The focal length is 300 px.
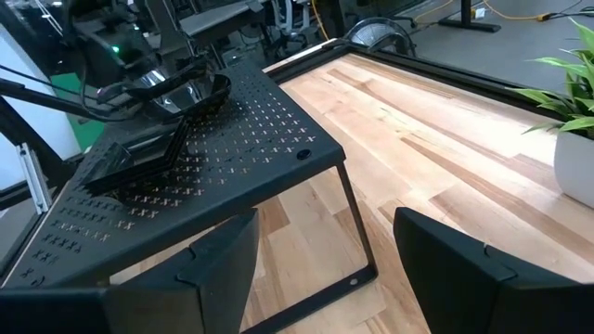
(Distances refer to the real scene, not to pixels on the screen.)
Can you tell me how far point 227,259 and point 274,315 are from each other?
208 millimetres

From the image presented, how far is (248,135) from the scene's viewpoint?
23.1 cm

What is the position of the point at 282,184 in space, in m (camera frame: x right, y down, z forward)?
(-0.011, 0.010, 0.179)

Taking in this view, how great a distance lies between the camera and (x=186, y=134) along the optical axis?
247mm

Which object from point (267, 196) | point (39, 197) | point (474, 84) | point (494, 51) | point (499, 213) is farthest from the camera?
point (494, 51)

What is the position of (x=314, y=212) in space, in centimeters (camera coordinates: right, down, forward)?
(1.4, 5.2, 33.8)

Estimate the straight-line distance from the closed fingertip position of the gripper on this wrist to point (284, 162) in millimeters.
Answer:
82

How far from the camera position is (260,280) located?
28.7 cm

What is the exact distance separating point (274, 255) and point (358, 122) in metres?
0.255

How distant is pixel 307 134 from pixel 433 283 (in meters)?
0.138

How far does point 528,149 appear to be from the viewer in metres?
0.314

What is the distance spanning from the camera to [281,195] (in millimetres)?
380

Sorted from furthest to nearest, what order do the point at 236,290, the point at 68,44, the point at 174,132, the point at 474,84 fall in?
the point at 474,84 → the point at 68,44 → the point at 174,132 → the point at 236,290

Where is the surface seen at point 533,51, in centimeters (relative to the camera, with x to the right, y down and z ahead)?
(175.9, -87.9, 225.7)

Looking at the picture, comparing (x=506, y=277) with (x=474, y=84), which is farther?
(x=474, y=84)

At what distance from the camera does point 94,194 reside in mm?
196

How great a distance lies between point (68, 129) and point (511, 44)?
4109 mm

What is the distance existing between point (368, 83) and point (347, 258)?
38.9cm

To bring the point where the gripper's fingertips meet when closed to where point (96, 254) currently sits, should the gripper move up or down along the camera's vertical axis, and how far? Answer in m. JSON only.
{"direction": "down", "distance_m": 0.031}

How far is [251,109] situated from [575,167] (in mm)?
268

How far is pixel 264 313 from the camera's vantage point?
0.258m

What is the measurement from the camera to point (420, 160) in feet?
1.163

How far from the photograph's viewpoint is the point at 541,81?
1926 millimetres

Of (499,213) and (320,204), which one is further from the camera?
(320,204)

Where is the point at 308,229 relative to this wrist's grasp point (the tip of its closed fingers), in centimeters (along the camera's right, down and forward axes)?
(-0.3, 4.8, 21.1)

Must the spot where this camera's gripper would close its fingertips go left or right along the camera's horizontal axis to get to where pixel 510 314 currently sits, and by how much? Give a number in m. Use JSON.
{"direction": "right", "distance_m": 0.028}

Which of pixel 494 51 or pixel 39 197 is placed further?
pixel 494 51
